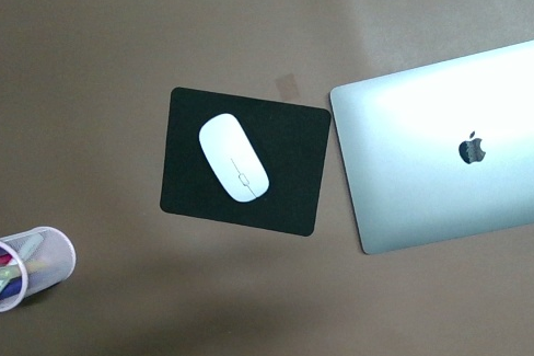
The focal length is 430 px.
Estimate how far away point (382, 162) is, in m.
0.52
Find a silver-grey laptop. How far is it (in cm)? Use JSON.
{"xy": [474, 144], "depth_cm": 50.6}
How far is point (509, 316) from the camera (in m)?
0.54
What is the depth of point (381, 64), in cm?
50.7
